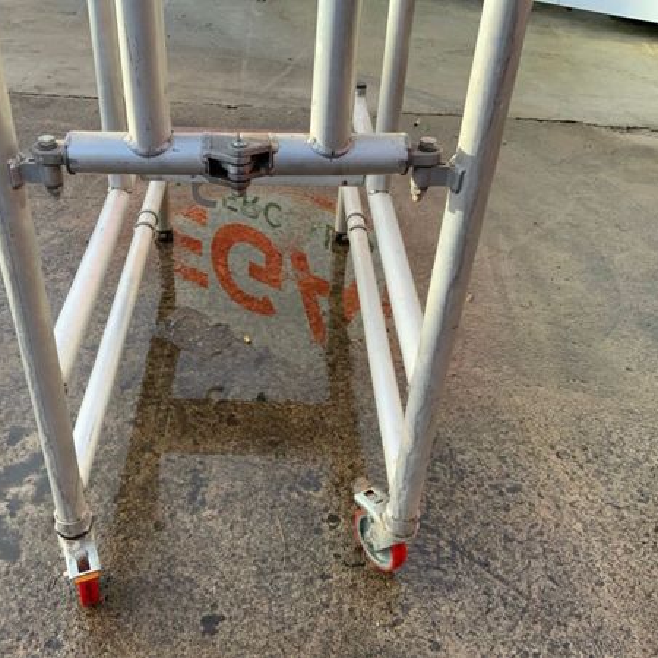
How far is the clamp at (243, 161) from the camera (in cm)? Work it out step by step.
Edges: (203, 161), (273, 161)
True span ≈ 8.7 cm
Apparent span = 273 - 203 = 70 px
Focal length ≈ 730 px
Depth = focal length × true span / apparent span = 730 × 8.7 / 70 = 90.7 cm
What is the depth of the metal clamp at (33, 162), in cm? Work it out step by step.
Edges: (50, 134), (51, 195)
True span ≈ 7.6 cm
Apparent span = √((51 - 50)² + (195 - 134)²) = 61 px
Depth = focal length × true span / apparent span = 730 × 7.6 / 61 = 91.0 cm
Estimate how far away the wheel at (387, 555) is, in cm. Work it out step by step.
Edges: (352, 517), (406, 561)
True span ≈ 13.5 cm
Apparent span = √((406 - 352)² + (561 - 517)²) = 70 px
Depth = focal length × true span / apparent span = 730 × 13.5 / 70 = 140.8 cm
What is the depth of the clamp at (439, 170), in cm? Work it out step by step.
Edges: (420, 137), (420, 200)
True span ≈ 7.9 cm
Apparent span = 200 - 137 = 63 px
Depth = focal length × true span / apparent span = 730 × 7.9 / 63 = 91.5 cm
